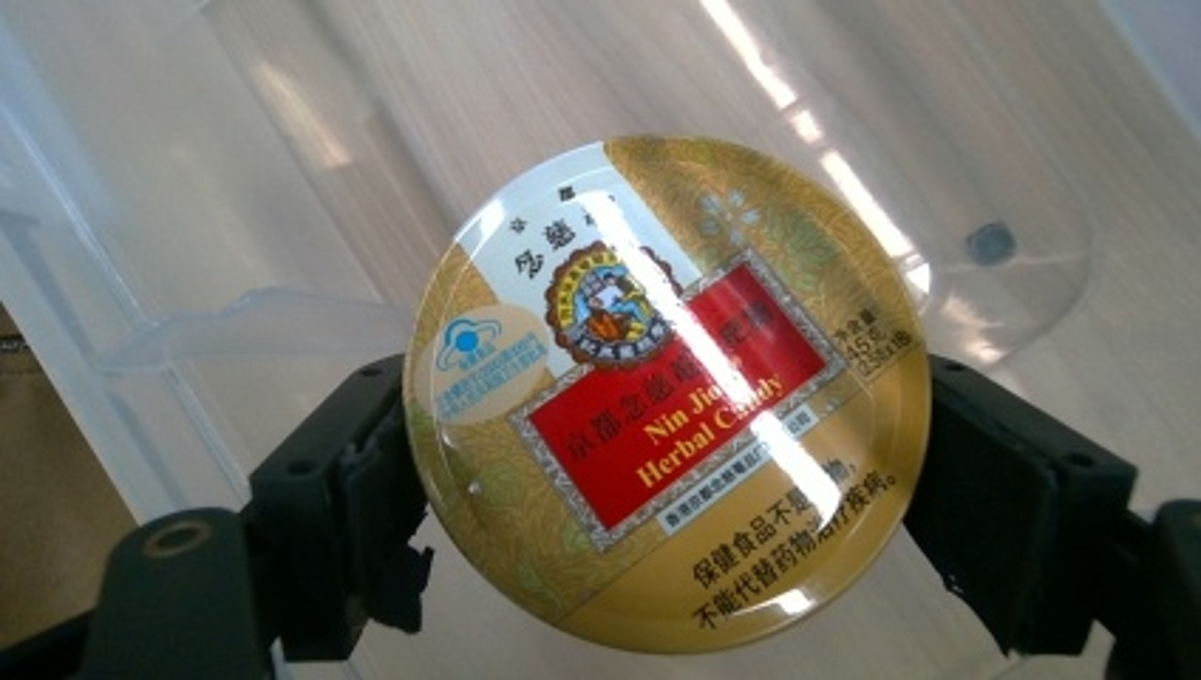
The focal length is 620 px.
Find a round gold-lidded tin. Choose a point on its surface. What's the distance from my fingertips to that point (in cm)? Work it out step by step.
Where the fingertips would meet: at (648, 376), depth ≈ 11.2 cm
Round gold-lidded tin: at (669, 372), depth ≈ 7.0 cm
Forward = object depth − fingertip depth = 7.0 − 11.2 = -4.2 cm
Right of the fingertips ≈ -0.1 cm
Down from the fingertips ≈ -0.3 cm
Straight-line distance = √(forward² + right² + down²) = √((-4.2)² + (-0.1)² + (-0.3)²) = 4.2 cm
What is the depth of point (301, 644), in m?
0.061
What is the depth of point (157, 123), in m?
0.184
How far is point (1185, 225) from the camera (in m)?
0.163
